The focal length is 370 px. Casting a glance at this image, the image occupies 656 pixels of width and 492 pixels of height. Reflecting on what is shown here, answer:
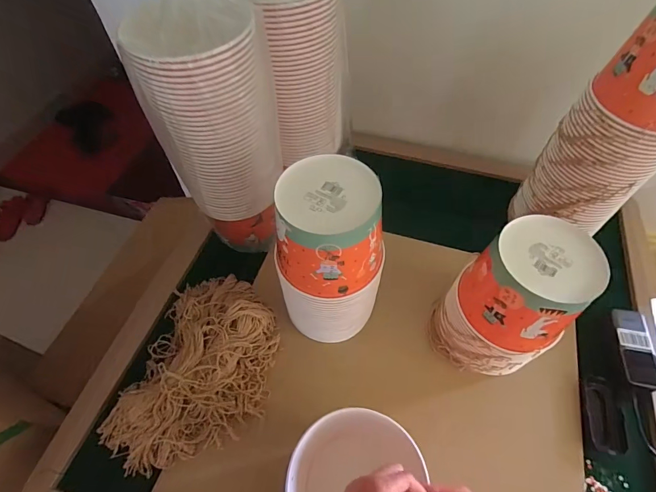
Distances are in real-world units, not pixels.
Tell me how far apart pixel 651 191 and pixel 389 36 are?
92.8 centimetres

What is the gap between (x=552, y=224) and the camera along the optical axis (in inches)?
19.27

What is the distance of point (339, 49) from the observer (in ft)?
1.99

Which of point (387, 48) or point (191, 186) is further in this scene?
point (387, 48)

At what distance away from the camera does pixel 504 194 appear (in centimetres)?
86.6

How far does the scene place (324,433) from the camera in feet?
1.74

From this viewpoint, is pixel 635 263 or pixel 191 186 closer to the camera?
pixel 191 186

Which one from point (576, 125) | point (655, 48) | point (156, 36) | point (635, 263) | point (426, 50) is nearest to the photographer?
point (156, 36)

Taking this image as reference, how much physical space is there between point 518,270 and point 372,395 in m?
0.52

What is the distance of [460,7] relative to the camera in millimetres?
806

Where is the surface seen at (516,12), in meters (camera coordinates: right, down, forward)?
(0.402, -0.499, 0.780)

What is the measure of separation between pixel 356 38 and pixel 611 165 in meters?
0.58

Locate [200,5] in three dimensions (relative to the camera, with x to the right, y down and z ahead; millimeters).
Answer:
(-151, -284, 431)

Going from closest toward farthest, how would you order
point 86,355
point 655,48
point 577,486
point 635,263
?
point 655,48 < point 577,486 < point 635,263 < point 86,355

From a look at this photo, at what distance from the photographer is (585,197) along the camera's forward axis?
63.2cm

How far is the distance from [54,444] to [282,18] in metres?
0.70

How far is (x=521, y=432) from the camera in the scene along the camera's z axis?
23.15 inches

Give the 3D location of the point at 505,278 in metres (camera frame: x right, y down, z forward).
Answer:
(0.220, 0.040, 0.454)

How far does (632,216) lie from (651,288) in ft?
0.53

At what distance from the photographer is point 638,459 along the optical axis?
1.776 ft

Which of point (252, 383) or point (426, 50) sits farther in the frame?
point (426, 50)

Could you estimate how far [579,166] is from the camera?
608 mm

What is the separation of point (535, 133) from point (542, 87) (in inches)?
3.81
